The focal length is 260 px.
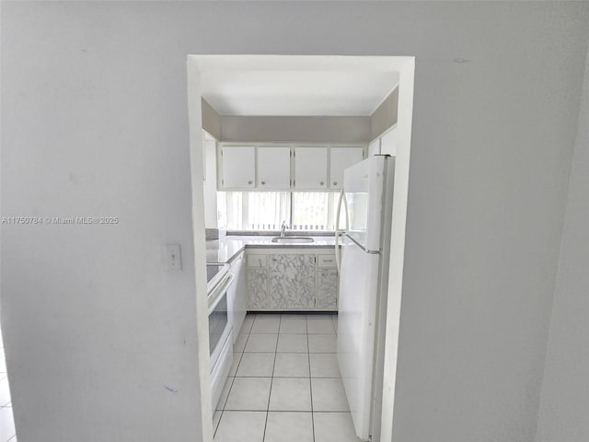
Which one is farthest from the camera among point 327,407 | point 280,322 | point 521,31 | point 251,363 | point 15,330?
point 280,322

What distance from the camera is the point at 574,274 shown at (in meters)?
1.00

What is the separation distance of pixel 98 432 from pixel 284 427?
1.00 metres

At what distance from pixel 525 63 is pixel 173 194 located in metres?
1.48

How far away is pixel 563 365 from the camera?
40.7 inches

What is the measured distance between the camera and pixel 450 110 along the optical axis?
1.01 m

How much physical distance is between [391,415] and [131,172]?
5.12ft

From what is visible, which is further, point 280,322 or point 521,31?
point 280,322

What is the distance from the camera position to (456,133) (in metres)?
1.02

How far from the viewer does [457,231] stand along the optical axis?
107 centimetres

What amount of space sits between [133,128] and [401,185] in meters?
1.14

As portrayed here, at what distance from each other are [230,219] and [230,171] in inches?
27.7

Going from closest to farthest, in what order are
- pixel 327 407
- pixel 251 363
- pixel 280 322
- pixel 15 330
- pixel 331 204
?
pixel 15 330 < pixel 327 407 < pixel 251 363 < pixel 280 322 < pixel 331 204

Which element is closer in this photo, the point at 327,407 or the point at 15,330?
the point at 15,330

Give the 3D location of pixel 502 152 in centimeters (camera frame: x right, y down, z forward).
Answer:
(84, -27, 102)

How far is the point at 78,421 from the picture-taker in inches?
47.1

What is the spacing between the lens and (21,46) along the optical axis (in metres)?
1.00

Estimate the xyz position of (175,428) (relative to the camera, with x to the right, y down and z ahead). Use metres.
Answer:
(-0.56, 0.97, 1.19)

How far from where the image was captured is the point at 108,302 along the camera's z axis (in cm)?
113

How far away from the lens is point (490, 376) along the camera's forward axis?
1.14 meters

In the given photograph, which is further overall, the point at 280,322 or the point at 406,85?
the point at 280,322

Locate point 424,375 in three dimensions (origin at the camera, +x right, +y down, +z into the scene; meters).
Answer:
(0.58, 0.69, 1.14)

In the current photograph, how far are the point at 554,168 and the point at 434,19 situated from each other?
75cm
